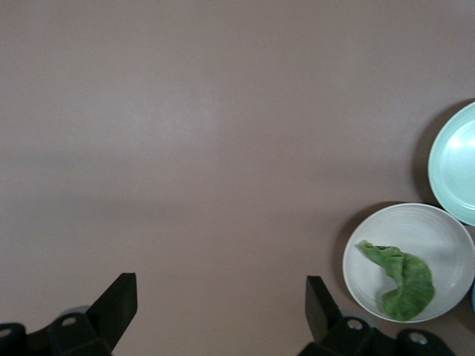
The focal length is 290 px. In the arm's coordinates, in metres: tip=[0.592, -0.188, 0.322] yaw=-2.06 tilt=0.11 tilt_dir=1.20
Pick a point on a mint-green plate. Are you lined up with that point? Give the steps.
Mint-green plate: pixel (453, 152)
Going straight down, the gripper lands at: (254, 198)
Offset right in the image ≈ 0.303 m
Offset up in the image ≈ 0.072 m
Image right, in the arm's axes = (cos(yaw), sin(yaw)) = (cos(-2.06), sin(-2.06)) = (-0.470, -0.883)
Image up, in the arm's axes = (-sin(yaw), cos(yaw)) = (0.883, -0.470)
Move = offset right * image right + offset up * image up = 0.303 * (-0.470, -0.883) + 0.072 * (0.883, -0.470) = (-0.079, -0.301) m
Target = tip + move = (0.592, -0.188) + (-0.079, -0.301) = (0.513, -0.489) m
Distance to move = sqrt((-0.079)^2 + (-0.301)^2) = 0.311 m
Lined up (within 0.02 m)? 0.311 >= 0.02, so no
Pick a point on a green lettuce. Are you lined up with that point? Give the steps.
Green lettuce: pixel (404, 302)
Going straight down, the gripper lands at: (254, 198)
Offset right in the image ≈ 0.241 m
Offset up in the image ≈ -0.168 m
Image right, in the arm's axes = (cos(yaw), sin(yaw)) = (cos(-2.06), sin(-2.06)) = (-0.470, -0.883)
Image up, in the arm's axes = (-sin(yaw), cos(yaw)) = (0.883, -0.470)
Move = offset right * image right + offset up * image up = 0.241 * (-0.470, -0.883) + (-0.168) * (0.883, -0.470) = (-0.262, -0.134) m
Target = tip + move = (0.592, -0.188) + (-0.262, -0.134) = (0.330, -0.322) m
Distance to move = sqrt((-0.262)^2 + (-0.134)^2) = 0.294 m
Lined up (within 0.02 m)? 0.294 >= 0.02, so no
